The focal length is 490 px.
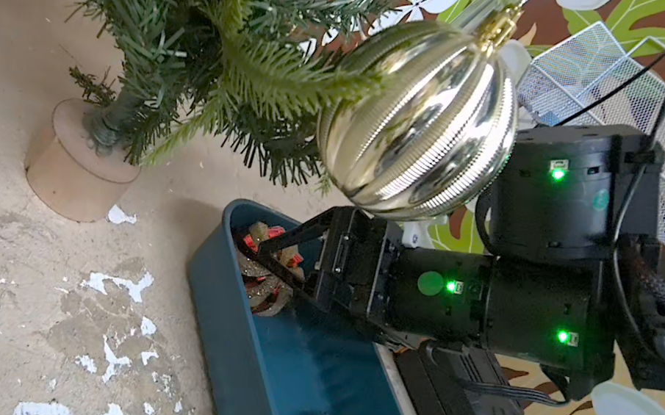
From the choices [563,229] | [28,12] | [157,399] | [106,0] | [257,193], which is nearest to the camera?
[106,0]

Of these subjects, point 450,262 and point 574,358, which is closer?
point 574,358

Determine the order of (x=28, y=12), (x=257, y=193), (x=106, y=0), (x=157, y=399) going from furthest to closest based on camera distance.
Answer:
(x=257, y=193) > (x=28, y=12) > (x=157, y=399) > (x=106, y=0)

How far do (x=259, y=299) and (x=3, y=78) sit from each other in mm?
279

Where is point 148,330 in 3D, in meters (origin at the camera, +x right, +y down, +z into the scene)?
(-0.134, 0.085, 0.338)

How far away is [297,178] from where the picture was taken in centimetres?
28.1

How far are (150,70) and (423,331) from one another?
0.746 ft

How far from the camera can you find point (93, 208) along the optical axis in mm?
338

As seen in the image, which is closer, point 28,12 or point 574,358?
point 574,358

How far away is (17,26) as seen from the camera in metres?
0.41

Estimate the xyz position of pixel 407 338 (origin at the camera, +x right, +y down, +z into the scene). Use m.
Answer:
(0.047, 0.085, 0.360)

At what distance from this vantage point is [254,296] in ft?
1.38

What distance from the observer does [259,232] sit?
0.42 metres

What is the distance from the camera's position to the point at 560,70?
30.38 inches

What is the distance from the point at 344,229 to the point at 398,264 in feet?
0.13

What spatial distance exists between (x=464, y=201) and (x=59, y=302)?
24.4cm

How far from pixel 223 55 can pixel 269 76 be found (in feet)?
0.14

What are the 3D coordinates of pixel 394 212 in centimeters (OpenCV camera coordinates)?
(2.3, 0.3, 21.8)

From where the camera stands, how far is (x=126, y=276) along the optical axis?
352mm

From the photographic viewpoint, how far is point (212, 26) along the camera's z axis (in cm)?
22.9

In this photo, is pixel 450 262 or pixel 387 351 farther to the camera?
pixel 387 351

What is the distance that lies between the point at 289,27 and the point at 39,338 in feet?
0.72

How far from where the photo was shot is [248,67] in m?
0.21
